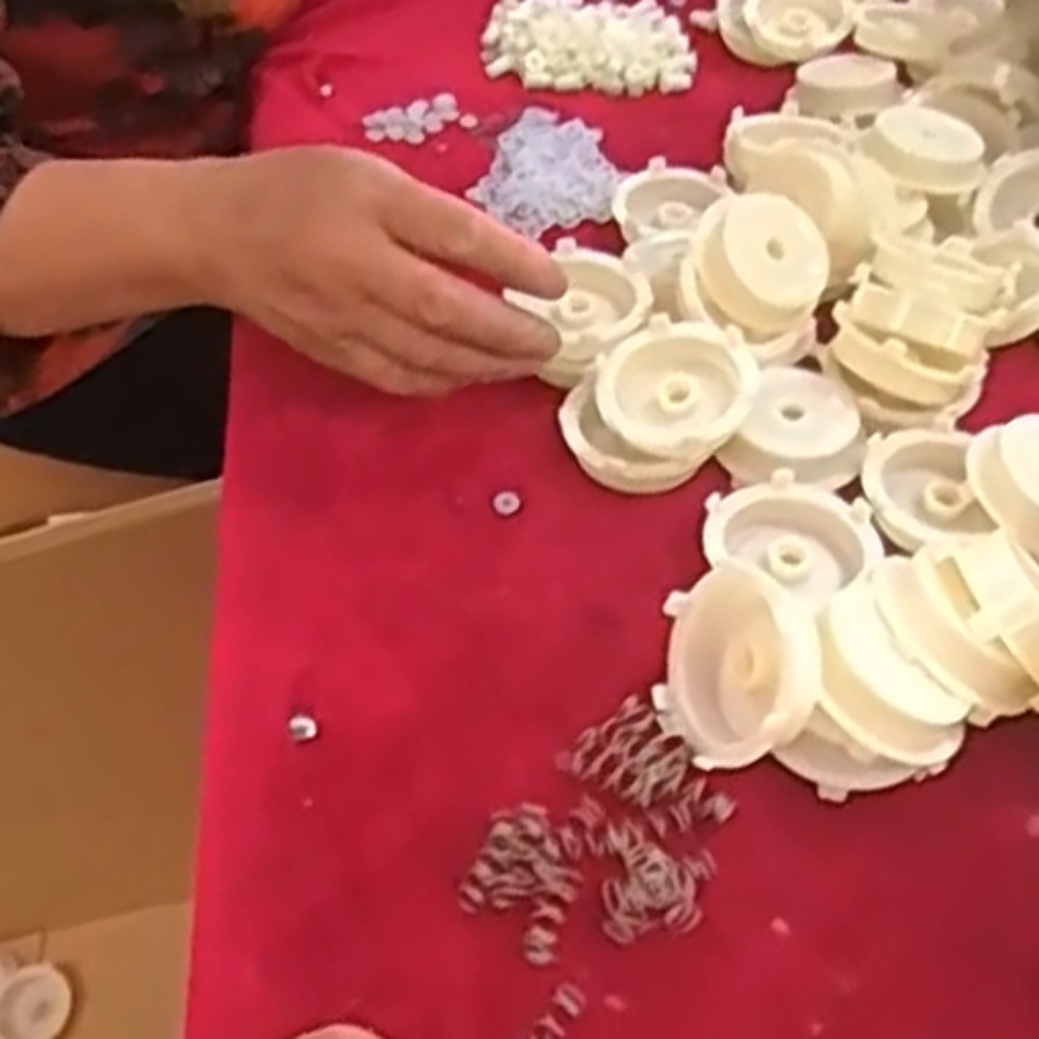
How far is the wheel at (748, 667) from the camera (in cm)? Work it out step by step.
Edges: (734, 563), (734, 770)
Physical size ≈ 6.4 cm
Size in the image = 770 - 563 = 207 px
Focal length ≈ 1330 px
Depth = focal length · physical size / size in the image = 1330 · 6.4 / 207 = 41.1 cm
